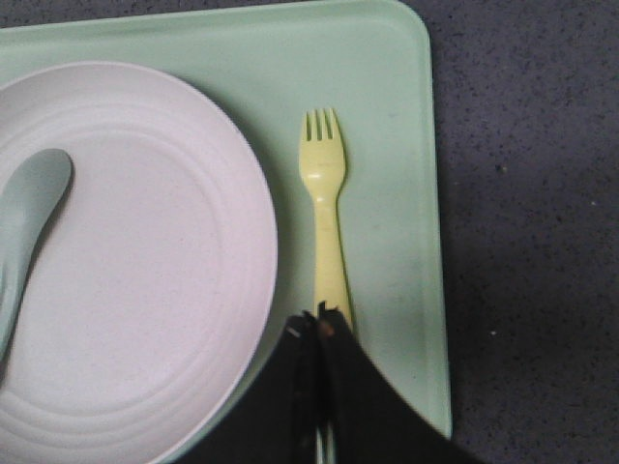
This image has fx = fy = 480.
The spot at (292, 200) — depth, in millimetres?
268
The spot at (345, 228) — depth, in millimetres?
261
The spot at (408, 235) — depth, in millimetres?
255
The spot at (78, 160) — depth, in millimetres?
287
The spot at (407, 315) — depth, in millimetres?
246
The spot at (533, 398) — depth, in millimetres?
232
